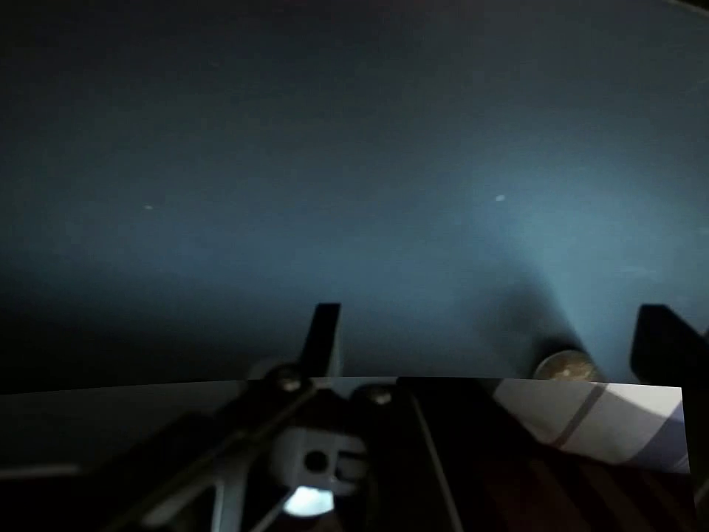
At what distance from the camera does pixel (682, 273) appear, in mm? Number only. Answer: 326
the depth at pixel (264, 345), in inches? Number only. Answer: 13
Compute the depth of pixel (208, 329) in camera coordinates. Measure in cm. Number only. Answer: 33
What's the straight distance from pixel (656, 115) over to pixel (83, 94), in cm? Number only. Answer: 29
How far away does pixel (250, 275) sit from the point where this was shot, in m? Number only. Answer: 0.32
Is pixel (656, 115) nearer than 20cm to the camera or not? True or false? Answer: False.
